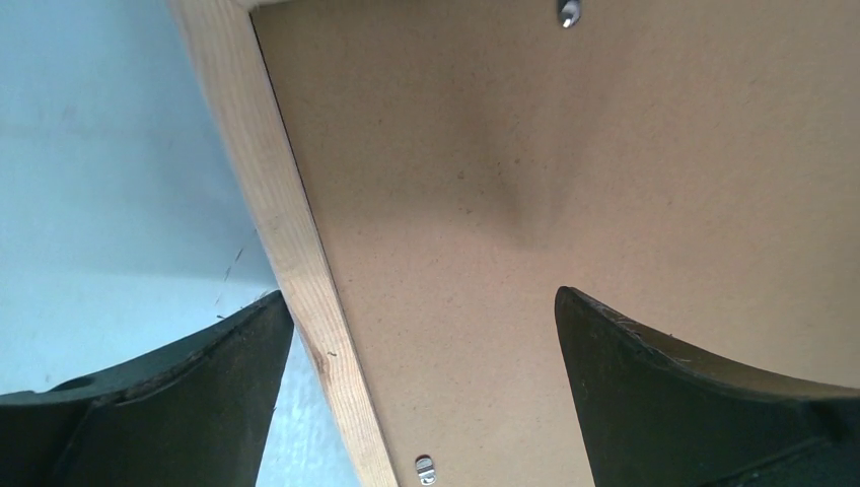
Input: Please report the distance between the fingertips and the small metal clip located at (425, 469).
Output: Looks like 11.0 cm.
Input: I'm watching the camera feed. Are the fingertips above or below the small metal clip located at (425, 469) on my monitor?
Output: In the image, the fingertips are above the small metal clip located at (425, 469).
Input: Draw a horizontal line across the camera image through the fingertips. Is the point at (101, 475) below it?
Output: Yes.
